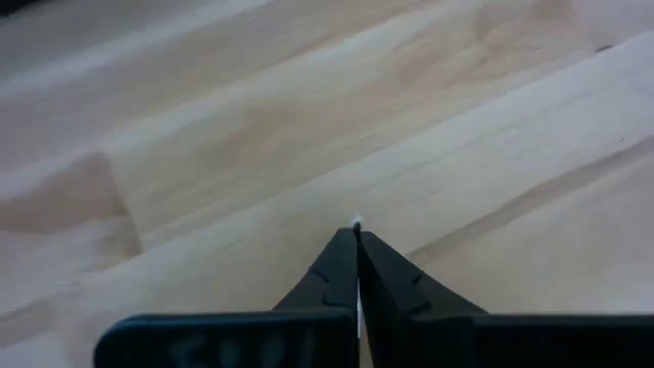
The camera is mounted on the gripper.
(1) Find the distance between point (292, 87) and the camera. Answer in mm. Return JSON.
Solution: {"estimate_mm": 123}
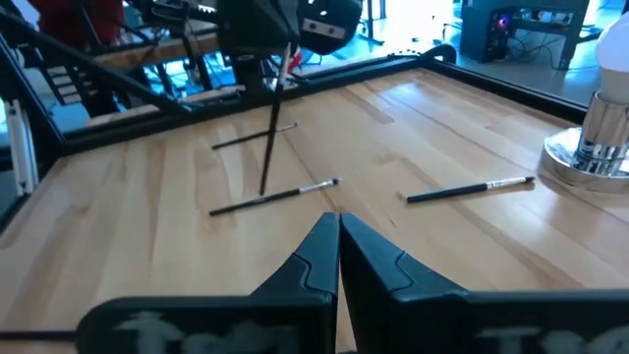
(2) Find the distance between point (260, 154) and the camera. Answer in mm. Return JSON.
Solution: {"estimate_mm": 461}
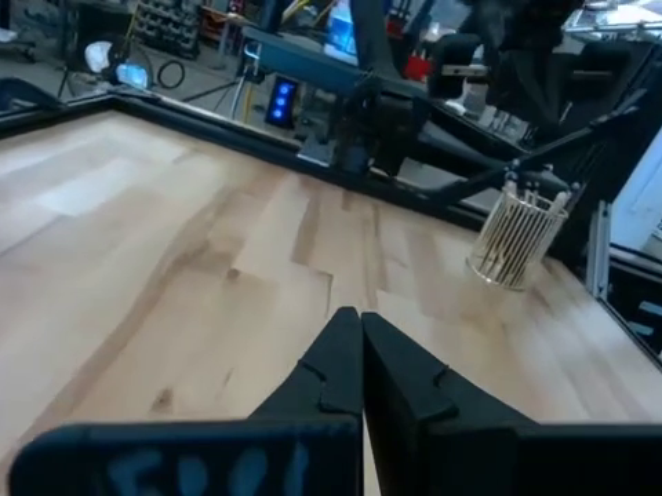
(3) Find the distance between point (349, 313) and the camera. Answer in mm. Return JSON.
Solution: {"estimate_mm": 102}
